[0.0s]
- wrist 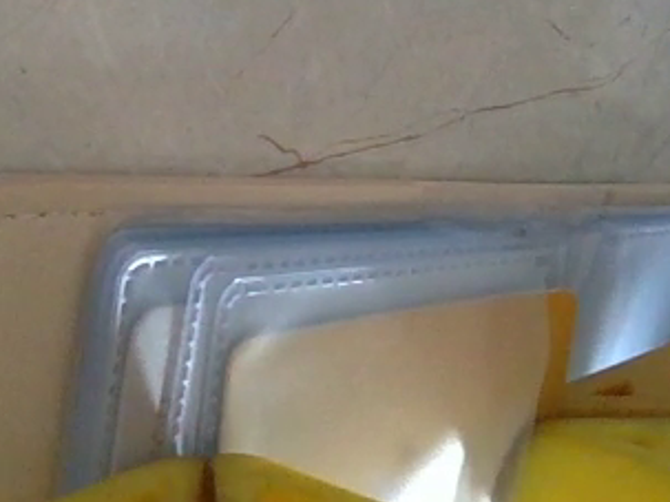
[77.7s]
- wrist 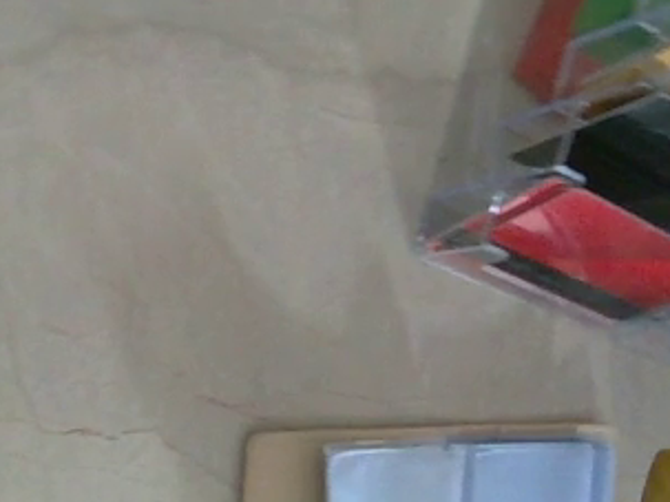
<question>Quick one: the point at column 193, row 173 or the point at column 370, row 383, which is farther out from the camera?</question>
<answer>The point at column 370, row 383</answer>
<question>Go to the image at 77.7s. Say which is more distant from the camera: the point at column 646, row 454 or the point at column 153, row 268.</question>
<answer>The point at column 646, row 454</answer>
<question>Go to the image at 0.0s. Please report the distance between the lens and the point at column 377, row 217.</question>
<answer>4.4 inches</answer>
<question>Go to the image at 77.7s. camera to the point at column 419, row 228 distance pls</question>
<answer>11.9 inches</answer>
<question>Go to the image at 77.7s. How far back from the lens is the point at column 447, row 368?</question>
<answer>12.4 inches</answer>
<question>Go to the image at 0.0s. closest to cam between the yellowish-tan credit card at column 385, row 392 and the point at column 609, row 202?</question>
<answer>The yellowish-tan credit card at column 385, row 392</answer>
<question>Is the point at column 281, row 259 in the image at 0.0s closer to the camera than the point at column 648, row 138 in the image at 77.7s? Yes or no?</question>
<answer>Yes</answer>
